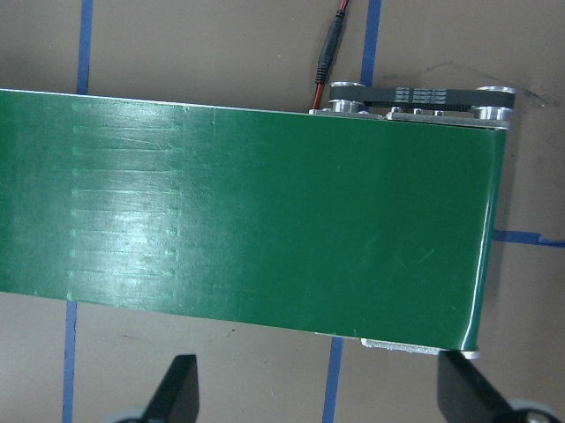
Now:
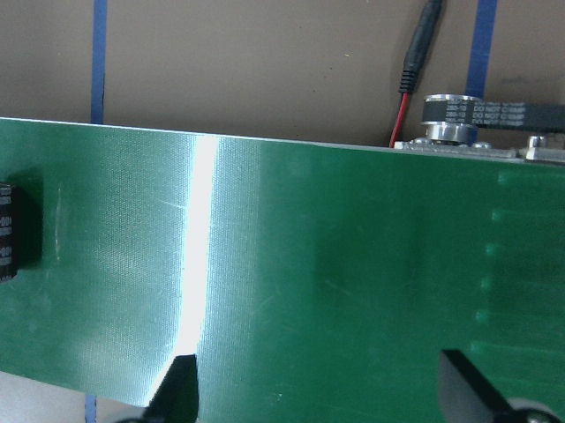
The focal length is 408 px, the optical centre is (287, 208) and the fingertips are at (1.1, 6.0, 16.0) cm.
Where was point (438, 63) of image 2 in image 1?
[340, 62]
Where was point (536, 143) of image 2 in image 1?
[394, 110]
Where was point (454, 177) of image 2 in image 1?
[346, 131]
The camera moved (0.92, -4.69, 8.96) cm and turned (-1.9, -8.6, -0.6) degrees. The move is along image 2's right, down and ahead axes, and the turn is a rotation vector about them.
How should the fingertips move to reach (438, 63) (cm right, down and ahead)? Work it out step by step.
Same point in image 1: (340, 62)
Lens distortion: small
With the camera's turn undone = (340, 62) rotated by (1.9, 8.6, 0.6) degrees = (407, 42)
Shift in x = 407 − 438 = -31 px
Pixels from centre = 407 − 287 = 120 px
Depth = (focal length × move right − pixels from centre × move ahead) ÷ shift = (408 × 0.92 − 120 × 8.96) ÷ (-31) = (375.36 − 1075.2) ÷ (-31) = -699.84 ÷ (-31) = 22.6 cm
Right of the camera = (x − centre x) × depth ÷ focal length = (438 − 287) × 22.6 ÷ 408 = 8.4 cm
Down from the camera = (y − centre y) × depth ÷ focal length = (63 − 208) × 22.6 ÷ 408 = -8.0 cm
From the fingertips = (right, down, depth) − fingertips = (8.4, -8.0, 22.6) − (1.1, 6.0, 16.0) = (7.3, -14.0, 6.6) cm
Between the fingers? no
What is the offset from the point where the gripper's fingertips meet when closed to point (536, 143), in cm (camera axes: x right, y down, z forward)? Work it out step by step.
Same point in image 1: (394, 110)
Lens distortion: small
With the camera's turn undone = (394, 110) rotated by (1.9, 8.6, 0.6) degrees = (465, 91)
Shift in x = 465 − 536 = -71 px
Pixels from centre = 465 − 287 = 178 px
Depth = (focal length × move right − pixels from centre × move ahead) ÷ shift = (408 × 0.92 − 178 × 8.96) ÷ (-71) = (375.36 − 1594.88) ÷ (-71) = -1219.52 ÷ (-71) = 17.2 cm
Right of the camera = (x − centre x) × depth ÷ focal length = (536 − 287) × 17.2 ÷ 408 = 10.5 cm
Down from the camera = (y − centre y) × depth ÷ focal length = (143 − 208) × 17.2 ÷ 408 = -2.7 cm
From the fingertips = (right, down, depth) − fingertips = (10.5, -2.7, 17.2) − (1.1, 6.0, 16.0) = (9.4, -8.7, 1.2) cm
Between the fingers? no
